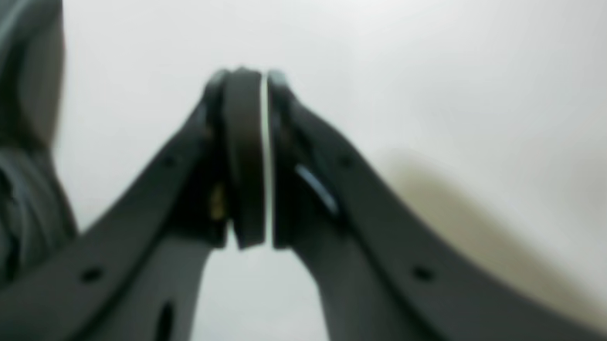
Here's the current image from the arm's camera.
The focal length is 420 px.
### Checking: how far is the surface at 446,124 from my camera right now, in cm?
12.6

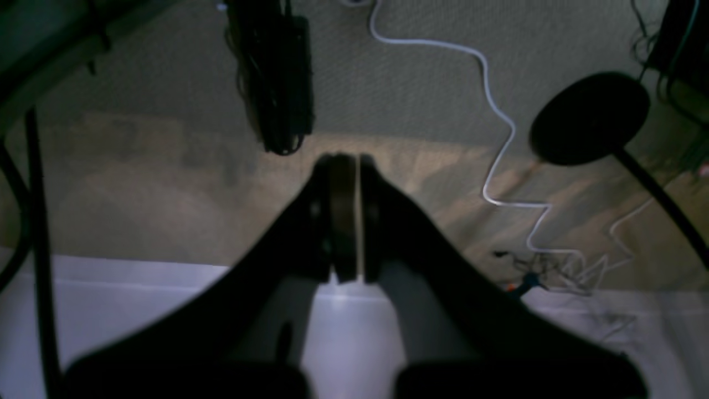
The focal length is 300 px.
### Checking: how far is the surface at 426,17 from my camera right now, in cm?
19.1

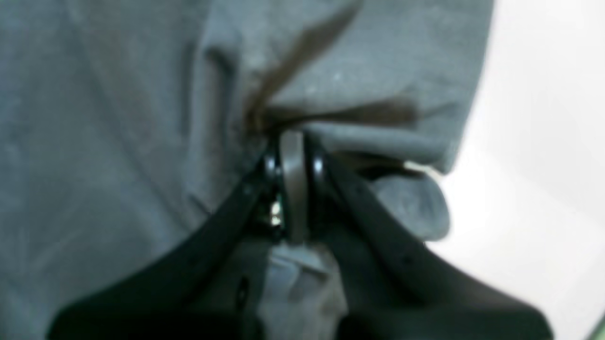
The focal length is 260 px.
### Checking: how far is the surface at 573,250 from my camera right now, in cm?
17.9

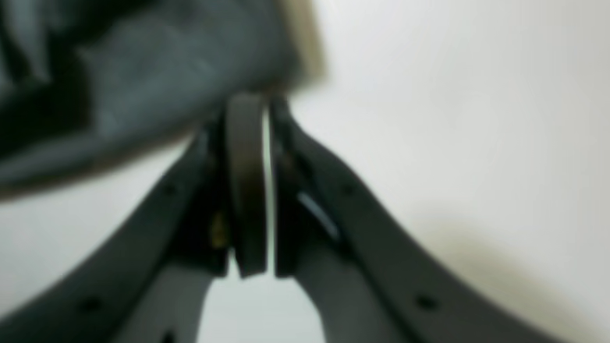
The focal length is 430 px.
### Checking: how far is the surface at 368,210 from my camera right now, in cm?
8.0

